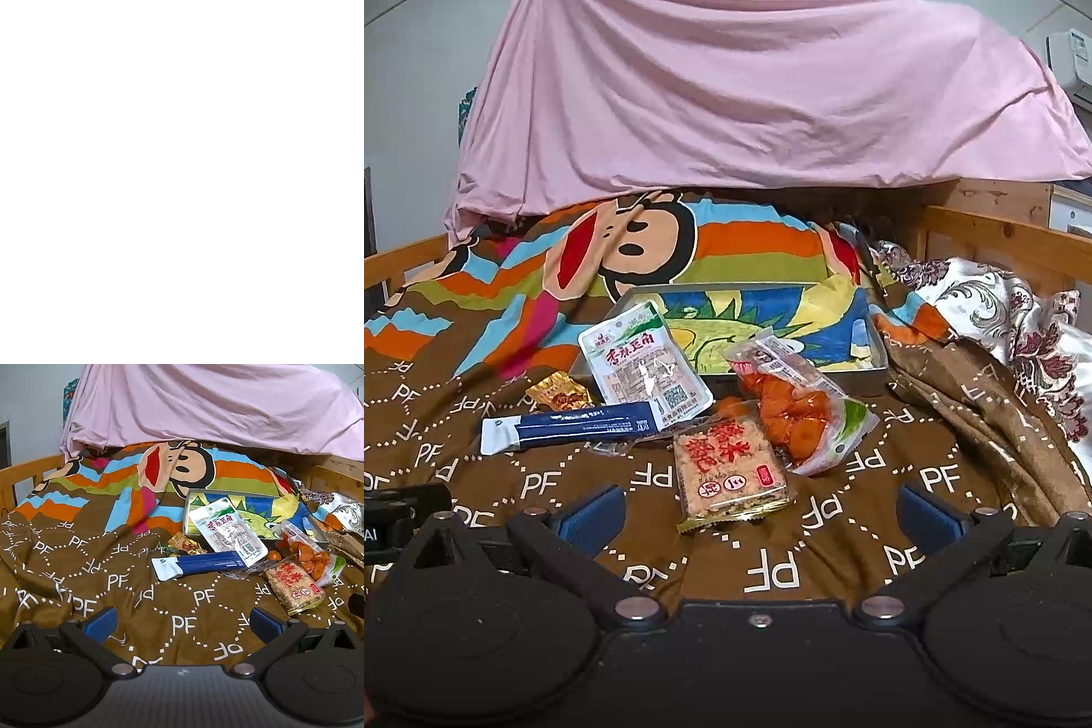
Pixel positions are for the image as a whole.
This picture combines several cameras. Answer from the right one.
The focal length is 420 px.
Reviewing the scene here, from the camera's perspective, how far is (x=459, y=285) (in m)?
0.70

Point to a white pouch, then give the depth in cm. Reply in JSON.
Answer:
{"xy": [644, 364], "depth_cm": 43.1}

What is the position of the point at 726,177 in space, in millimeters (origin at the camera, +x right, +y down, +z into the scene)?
(-9, -389, 813)

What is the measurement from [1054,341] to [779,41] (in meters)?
0.82

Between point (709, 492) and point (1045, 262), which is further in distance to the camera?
point (1045, 262)

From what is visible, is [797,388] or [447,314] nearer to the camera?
[797,388]

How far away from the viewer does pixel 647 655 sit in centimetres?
4.5

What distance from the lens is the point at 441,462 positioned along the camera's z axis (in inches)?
11.55

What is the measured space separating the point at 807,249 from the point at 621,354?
0.44m

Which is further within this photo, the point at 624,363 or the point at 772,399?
the point at 624,363

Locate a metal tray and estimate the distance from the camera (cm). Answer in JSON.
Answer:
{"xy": [877, 375], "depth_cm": 40.9}

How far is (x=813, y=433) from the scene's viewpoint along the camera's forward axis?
321 millimetres

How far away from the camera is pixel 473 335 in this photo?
1.705 ft

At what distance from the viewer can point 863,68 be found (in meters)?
0.67

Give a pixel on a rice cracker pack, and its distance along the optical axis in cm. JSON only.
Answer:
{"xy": [732, 468], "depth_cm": 30.0}

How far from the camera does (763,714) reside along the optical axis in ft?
0.11

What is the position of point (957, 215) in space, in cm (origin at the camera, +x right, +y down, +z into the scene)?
(41.5, -28.1, 65.4)

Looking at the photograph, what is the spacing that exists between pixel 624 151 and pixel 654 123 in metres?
0.10

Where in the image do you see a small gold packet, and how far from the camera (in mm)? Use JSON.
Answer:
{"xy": [561, 396], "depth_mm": 419}

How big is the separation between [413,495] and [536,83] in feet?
3.88

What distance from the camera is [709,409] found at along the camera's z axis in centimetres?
40.5
